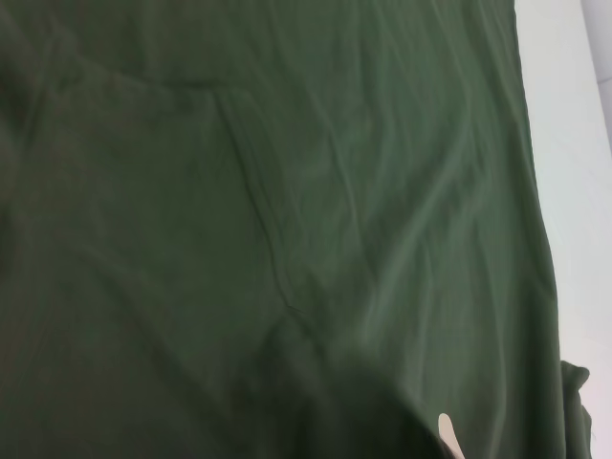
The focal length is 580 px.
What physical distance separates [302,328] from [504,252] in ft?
0.734

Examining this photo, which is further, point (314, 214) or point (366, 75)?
point (366, 75)

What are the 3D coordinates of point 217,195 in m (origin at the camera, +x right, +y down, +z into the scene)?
(-0.029, -0.013, 0.205)

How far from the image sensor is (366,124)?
0.980 ft

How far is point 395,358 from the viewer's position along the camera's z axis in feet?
0.879

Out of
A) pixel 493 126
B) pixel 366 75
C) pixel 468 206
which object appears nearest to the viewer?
pixel 366 75

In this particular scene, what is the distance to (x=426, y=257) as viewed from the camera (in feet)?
1.028

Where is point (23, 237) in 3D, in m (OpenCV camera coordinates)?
(-0.066, 0.001, 0.141)

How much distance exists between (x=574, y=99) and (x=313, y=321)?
569 mm

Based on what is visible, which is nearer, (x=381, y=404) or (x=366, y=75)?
(x=381, y=404)

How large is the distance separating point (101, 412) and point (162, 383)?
2.1cm

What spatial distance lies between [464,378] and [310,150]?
0.497 feet

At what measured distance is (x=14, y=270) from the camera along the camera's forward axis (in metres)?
0.137

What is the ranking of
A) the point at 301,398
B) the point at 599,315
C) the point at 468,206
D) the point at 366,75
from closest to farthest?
the point at 301,398, the point at 366,75, the point at 468,206, the point at 599,315

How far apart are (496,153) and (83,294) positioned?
0.350 m

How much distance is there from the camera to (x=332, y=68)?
11.34 inches

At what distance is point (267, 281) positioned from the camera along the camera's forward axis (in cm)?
21.3

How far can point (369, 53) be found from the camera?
32.1 cm

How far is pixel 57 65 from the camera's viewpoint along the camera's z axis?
0.551 ft

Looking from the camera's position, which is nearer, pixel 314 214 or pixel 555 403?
pixel 314 214

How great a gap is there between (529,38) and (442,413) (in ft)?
1.420

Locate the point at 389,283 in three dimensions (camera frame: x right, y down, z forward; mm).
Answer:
(43, 24, 279)

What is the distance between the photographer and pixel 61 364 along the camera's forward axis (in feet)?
0.475
